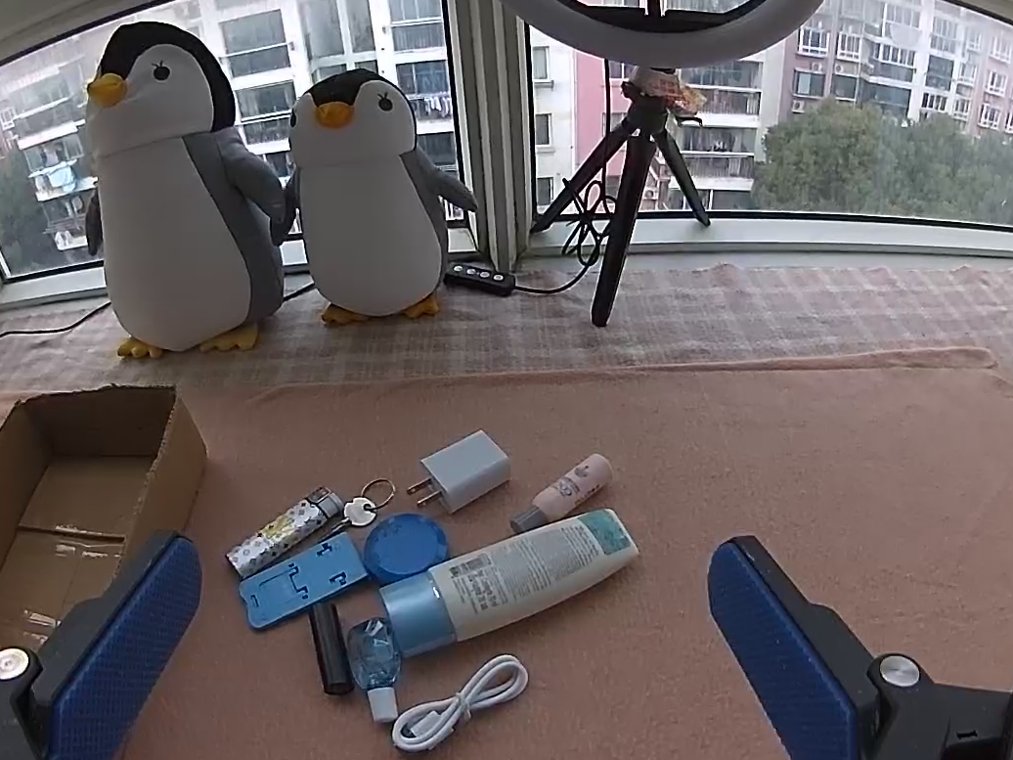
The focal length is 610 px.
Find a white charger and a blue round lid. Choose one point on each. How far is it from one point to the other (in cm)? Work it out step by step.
White charger: at (464, 471), depth ~ 36.9 cm
Blue round lid: at (408, 547), depth ~ 34.0 cm
Offset in the image plane ~ 5.2 cm
Depth offset = 36.9 - 34.0 = 2.9 cm
Straight-line distance = sqrt(offset in the image plane**2 + depth offset**2) = sqrt(5.2**2 + 2.9**2) = 6.0 cm
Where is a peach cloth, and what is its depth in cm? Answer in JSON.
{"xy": [743, 467], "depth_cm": 37.1}
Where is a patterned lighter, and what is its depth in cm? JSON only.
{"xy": [284, 530], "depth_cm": 35.9}
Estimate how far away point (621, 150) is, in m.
0.485
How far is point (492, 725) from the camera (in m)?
0.265
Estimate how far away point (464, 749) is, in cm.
25.6
